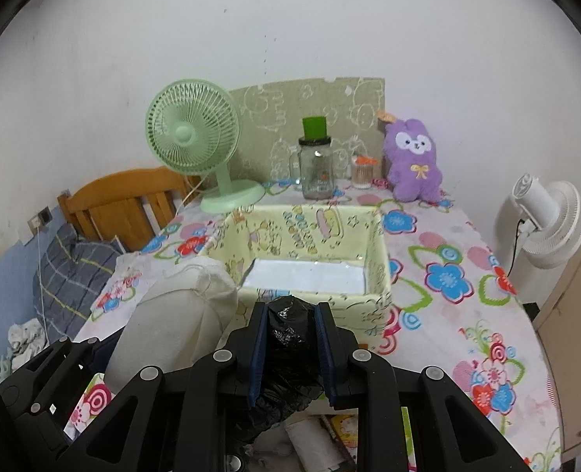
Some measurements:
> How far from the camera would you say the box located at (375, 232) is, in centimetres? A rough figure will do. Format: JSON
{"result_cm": 26}
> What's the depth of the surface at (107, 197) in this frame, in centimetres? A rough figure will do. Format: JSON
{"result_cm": 78}
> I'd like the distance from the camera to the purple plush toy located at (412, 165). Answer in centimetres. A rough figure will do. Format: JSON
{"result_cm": 47}
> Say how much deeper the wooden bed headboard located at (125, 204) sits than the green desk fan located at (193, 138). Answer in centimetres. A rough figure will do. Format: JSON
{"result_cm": 37}
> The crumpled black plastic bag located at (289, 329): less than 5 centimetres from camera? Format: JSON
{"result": false}
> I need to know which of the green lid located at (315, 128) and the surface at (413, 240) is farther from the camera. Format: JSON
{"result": "green lid located at (315, 128)"}
